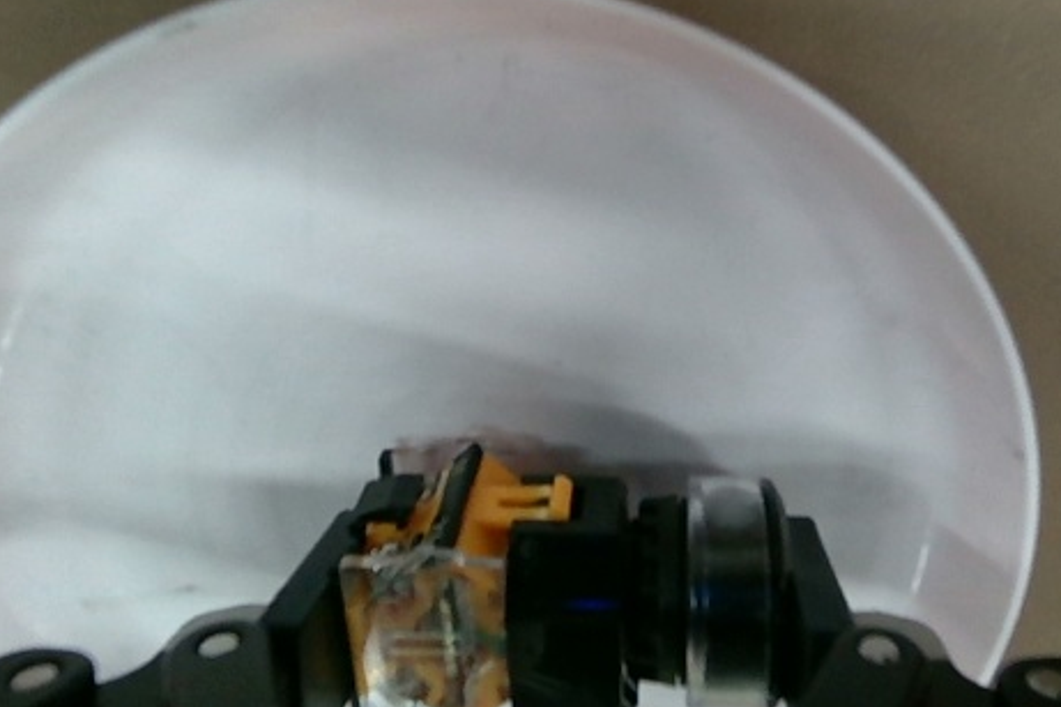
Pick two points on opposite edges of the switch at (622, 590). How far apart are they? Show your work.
Real size: about 7.1 cm
Edges: (344, 594), (839, 587)
Size in the image = sqrt((839 - 344)^2 + (594 - 587)^2) = 495 px
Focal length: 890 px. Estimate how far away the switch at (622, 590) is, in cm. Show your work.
Distance = focal length * real size / size in the image = 890 * 7.1 / 495 = 12.8 cm
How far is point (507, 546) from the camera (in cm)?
12.9
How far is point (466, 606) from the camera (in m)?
0.13
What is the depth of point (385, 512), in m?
0.13
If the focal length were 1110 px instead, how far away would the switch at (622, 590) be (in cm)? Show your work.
Distance = focal length * real size / size in the image = 1110 * 7.1 / 495 = 15.9 cm
